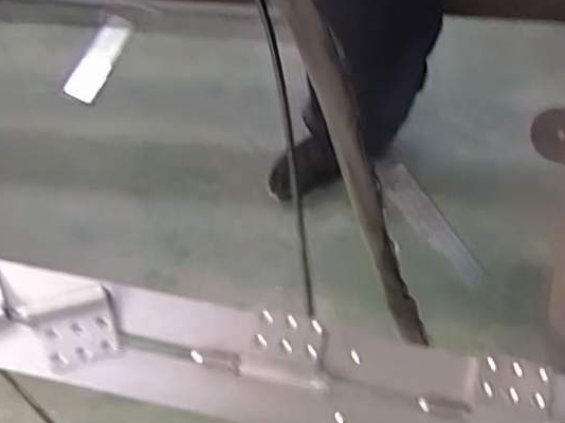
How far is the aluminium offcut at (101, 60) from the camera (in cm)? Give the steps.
Opposite edges: (124, 19), (75, 100)
True size ~ 20.3 cm
Apparent size = sqrt((124 - 75)**2 + (100 - 19)**2) = 95 px
Focal length ~ 660 px
Depth = focal length * true size / apparent size = 660 * 20.3 / 95 = 141.0 cm
